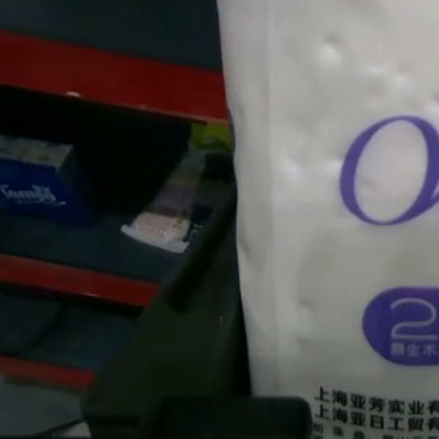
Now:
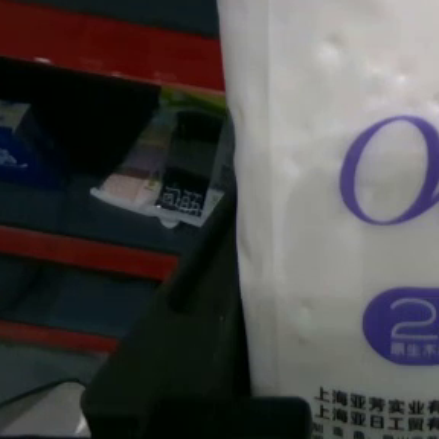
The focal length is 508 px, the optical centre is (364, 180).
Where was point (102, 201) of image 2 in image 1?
[131, 238]
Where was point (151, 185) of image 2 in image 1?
[179, 223]
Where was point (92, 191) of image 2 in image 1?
[122, 228]
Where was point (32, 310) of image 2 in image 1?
[54, 349]
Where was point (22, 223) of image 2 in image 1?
[55, 258]
